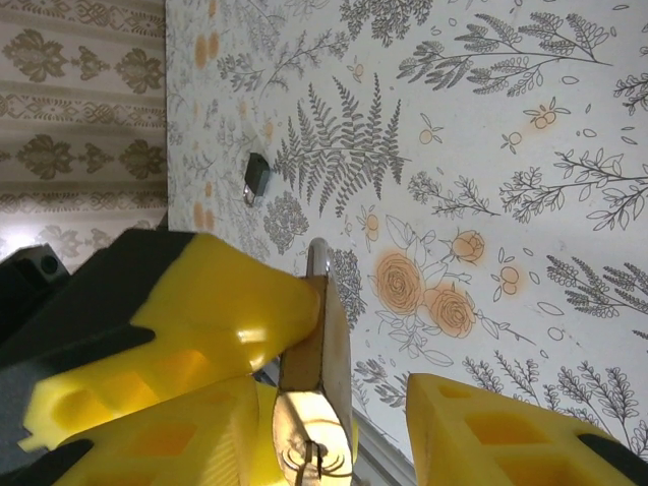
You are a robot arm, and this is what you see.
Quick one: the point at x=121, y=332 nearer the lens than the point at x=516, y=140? Yes
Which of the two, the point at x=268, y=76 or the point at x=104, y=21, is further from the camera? The point at x=104, y=21
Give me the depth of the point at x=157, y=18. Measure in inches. 24.8 inches
